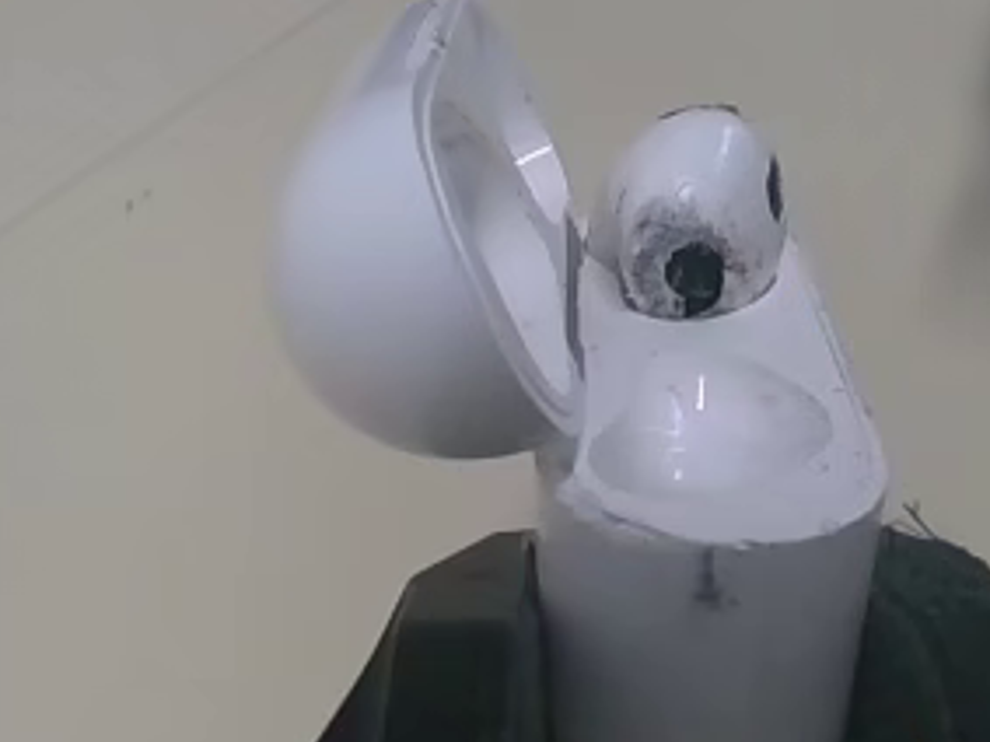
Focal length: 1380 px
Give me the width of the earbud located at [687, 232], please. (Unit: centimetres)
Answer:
1.1 centimetres
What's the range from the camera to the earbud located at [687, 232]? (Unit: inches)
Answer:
3.2 inches
